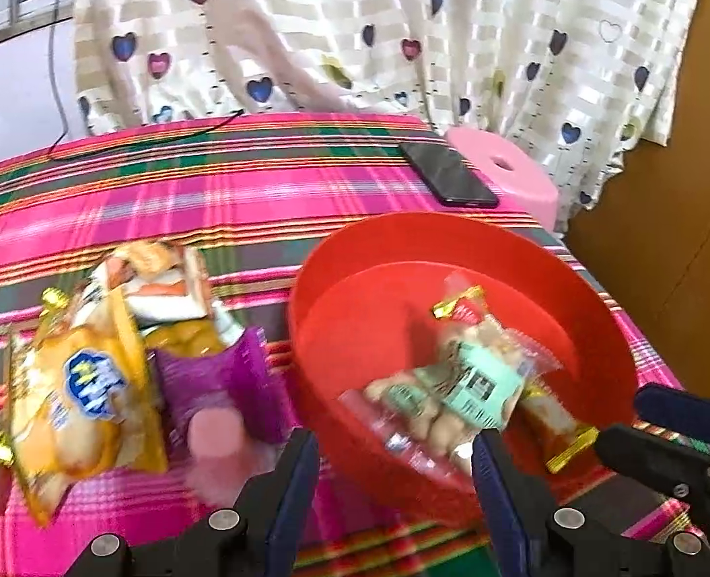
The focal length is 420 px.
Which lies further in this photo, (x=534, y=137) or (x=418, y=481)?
(x=534, y=137)

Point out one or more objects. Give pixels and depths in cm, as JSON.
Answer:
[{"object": "purple packet", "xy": [220, 395], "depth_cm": 19.1}, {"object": "mint label", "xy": [462, 395], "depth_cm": 18.2}, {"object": "black phone", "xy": [449, 173], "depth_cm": 48.3}, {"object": "yellow bag", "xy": [79, 409], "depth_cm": 16.0}, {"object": "red bowl", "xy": [529, 267], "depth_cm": 30.6}, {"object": "orange-white packet", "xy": [159, 281], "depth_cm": 23.1}]

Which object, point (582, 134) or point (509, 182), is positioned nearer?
point (509, 182)

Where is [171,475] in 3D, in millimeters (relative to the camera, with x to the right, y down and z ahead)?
(-99, 95, 186)

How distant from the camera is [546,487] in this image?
7.8 cm

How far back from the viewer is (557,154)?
831 mm

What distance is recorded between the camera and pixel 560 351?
278mm

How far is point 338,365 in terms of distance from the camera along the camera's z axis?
24.5 cm

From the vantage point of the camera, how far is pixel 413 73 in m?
0.740

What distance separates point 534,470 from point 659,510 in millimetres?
106

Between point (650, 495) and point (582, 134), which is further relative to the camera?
point (582, 134)

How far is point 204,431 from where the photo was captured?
0.554ft

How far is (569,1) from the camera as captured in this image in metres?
0.621

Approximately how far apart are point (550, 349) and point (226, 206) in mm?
313

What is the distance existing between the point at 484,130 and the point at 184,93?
611mm

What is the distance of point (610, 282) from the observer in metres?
0.971

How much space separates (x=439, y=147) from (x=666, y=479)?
1.718 feet

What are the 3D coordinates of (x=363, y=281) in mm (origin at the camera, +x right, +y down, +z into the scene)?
(6, -5, 303)
